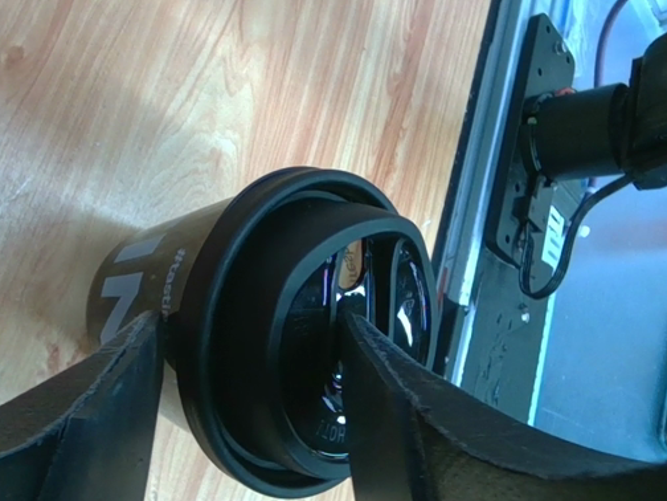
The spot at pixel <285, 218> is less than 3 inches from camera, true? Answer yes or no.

No

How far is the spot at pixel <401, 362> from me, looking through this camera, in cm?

11 centimeters

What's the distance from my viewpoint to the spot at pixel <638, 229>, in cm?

65 centimeters

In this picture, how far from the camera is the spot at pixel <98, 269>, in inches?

8 inches

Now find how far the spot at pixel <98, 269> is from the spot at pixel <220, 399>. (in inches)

4 inches

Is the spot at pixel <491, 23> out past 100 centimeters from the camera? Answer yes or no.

No

